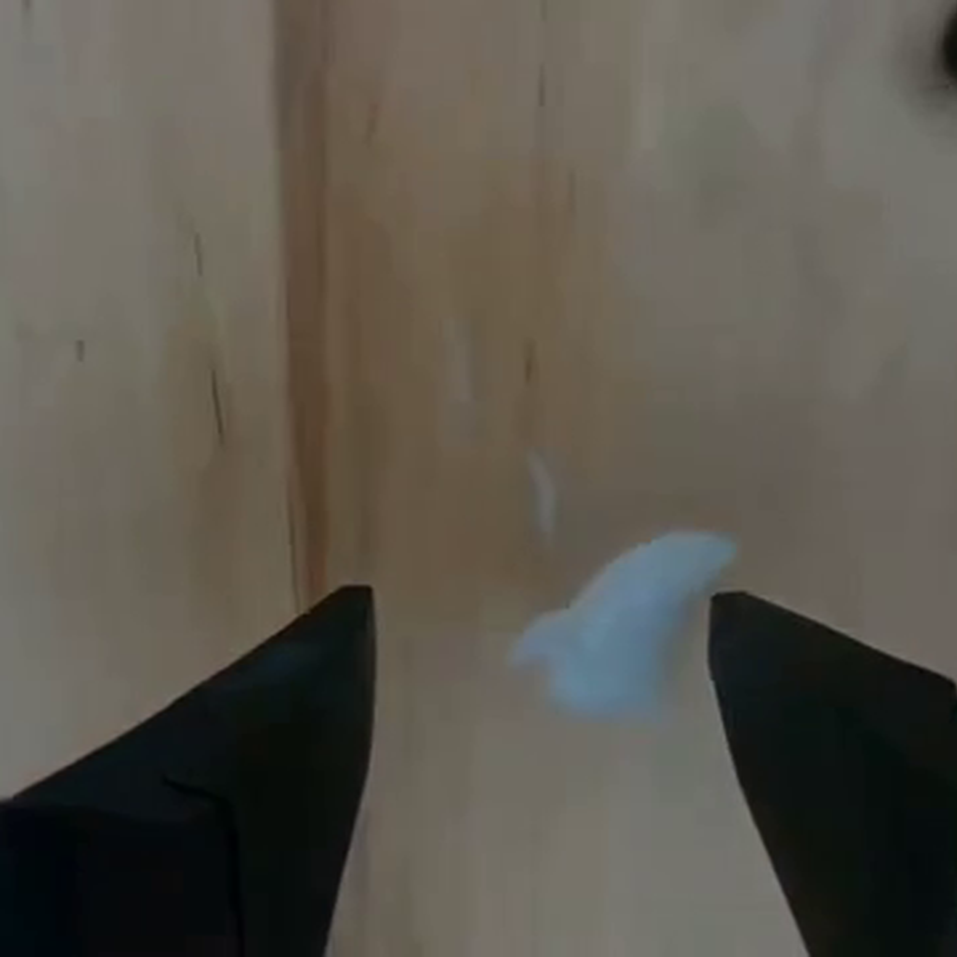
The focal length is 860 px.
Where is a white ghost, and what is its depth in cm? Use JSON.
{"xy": [602, 639], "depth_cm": 12.6}
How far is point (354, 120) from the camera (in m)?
0.110
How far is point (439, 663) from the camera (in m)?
0.126
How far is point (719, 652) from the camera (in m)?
0.106
